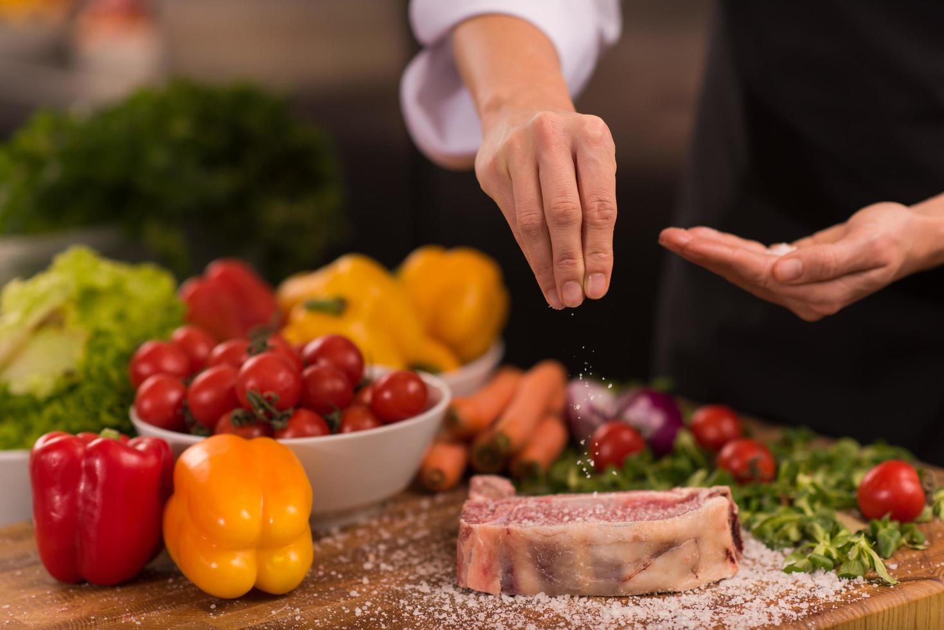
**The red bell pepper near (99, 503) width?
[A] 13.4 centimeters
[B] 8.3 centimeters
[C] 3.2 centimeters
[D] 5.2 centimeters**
[B]

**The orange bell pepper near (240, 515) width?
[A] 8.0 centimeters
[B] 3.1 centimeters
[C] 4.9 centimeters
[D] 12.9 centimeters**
[A]

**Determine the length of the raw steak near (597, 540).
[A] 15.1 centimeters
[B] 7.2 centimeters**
[A]

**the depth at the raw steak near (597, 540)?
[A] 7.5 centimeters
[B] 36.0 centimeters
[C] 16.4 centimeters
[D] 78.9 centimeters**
[D]

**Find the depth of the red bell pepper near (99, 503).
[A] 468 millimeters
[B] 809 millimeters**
[B]

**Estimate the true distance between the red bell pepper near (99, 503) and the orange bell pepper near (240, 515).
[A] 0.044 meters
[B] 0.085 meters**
[B]

